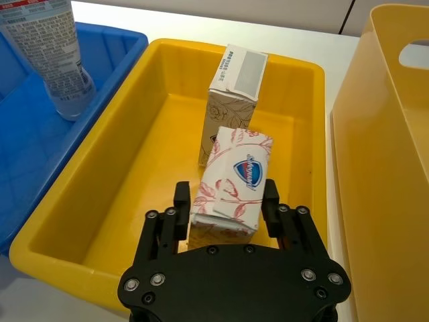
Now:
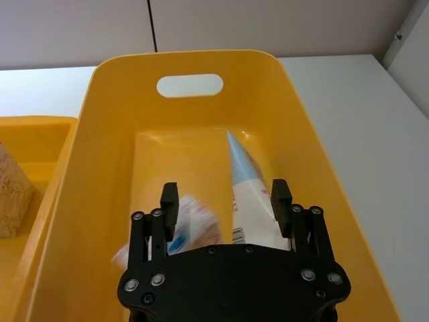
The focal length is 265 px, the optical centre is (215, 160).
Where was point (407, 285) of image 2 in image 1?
out of view
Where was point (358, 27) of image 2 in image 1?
out of view
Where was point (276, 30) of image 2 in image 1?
out of view
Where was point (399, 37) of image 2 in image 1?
out of view
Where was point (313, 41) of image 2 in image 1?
out of view
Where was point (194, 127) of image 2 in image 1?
[406, 108]
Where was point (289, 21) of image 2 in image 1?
out of view
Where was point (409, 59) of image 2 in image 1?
out of view
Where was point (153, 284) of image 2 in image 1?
on the gripper
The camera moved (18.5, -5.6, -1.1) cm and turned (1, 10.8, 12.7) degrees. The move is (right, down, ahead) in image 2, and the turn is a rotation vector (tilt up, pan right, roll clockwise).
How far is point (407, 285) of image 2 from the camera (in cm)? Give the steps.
In image 1: out of view, so can't triangulate
Depth by eye ≈ 26.1 cm
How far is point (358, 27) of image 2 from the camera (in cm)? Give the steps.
In image 1: out of view, so can't triangulate
Depth by eye ≈ 45.5 cm
